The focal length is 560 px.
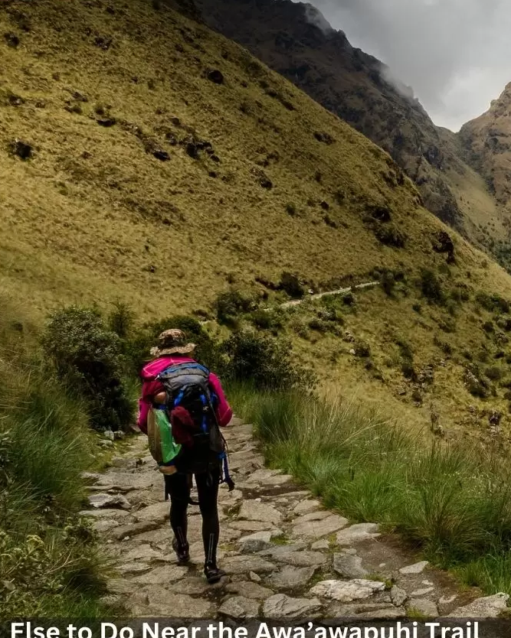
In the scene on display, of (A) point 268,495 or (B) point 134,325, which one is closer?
(A) point 268,495

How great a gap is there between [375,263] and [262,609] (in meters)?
52.5

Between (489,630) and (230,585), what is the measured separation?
1835mm

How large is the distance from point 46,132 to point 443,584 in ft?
143

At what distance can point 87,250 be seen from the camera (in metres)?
33.7

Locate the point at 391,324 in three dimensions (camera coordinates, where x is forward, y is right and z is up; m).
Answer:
(44.96, 10.94, -0.46)

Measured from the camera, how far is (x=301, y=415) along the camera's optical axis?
778cm

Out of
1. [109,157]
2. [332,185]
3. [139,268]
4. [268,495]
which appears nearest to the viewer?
[268,495]

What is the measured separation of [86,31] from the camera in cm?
5449

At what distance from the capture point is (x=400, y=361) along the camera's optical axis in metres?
38.6

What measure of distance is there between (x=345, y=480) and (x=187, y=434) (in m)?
2.19

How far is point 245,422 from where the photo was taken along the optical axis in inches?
390

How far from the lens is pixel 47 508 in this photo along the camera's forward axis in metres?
4.24

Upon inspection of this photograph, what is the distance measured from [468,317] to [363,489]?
165 feet

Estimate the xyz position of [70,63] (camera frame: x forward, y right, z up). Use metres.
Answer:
(49.71, -16.48, 22.79)

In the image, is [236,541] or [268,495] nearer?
[236,541]

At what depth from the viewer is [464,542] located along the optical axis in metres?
3.90

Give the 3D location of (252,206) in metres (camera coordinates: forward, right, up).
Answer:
(50.29, -0.27, 10.15)

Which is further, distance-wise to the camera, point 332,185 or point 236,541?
point 332,185

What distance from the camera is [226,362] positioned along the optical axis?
16.2 m

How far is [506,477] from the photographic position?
475 cm

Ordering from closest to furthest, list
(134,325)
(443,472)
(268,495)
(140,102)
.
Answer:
(443,472) < (268,495) < (134,325) < (140,102)

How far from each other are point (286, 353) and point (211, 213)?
31.8 metres
